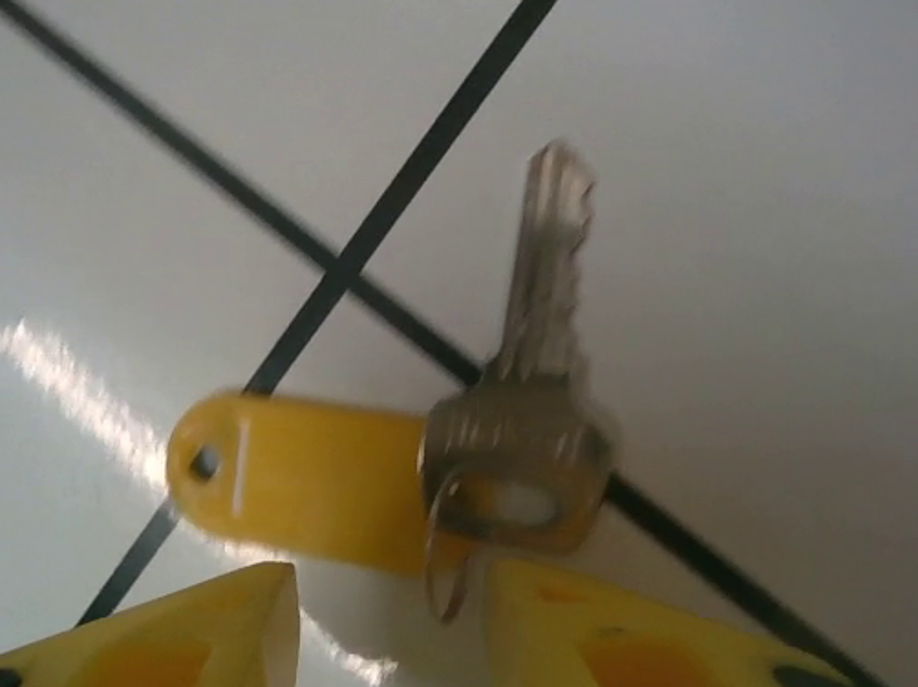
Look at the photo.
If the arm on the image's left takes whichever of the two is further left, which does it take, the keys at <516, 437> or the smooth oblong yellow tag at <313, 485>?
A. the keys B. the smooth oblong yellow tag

B

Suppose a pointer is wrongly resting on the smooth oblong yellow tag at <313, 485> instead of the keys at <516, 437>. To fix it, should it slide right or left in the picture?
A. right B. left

A

